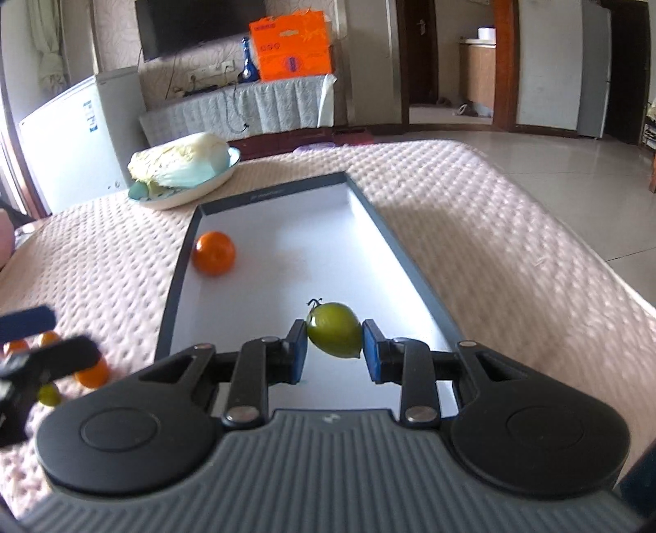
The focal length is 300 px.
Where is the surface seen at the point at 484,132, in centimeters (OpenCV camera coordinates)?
(126.8, -100.1, 218.7)

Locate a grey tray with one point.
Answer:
(414, 262)

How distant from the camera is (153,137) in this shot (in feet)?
5.266

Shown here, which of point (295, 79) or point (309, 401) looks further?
point (295, 79)

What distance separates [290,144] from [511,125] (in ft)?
6.120

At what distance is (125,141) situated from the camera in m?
1.500

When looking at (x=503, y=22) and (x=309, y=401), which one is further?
(x=503, y=22)

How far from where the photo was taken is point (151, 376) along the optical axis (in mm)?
66

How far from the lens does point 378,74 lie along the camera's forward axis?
183.0cm

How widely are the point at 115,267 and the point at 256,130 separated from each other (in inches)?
60.82

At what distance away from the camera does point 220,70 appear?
1.749 m

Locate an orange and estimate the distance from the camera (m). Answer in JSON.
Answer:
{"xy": [213, 253], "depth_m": 0.264}

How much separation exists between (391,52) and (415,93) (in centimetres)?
141.1

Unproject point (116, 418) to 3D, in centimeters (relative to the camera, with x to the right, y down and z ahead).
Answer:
(-4.6, 3.5, 4.5)

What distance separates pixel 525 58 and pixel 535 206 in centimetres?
244.2

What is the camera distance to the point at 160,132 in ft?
5.211

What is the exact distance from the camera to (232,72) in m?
1.770

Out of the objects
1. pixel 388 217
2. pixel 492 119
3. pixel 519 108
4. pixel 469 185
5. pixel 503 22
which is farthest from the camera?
pixel 492 119

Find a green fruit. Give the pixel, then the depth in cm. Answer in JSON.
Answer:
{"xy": [334, 330], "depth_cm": 13.1}

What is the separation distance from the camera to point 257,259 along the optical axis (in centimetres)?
28.9

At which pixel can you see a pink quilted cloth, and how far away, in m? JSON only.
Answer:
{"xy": [471, 229], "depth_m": 0.298}
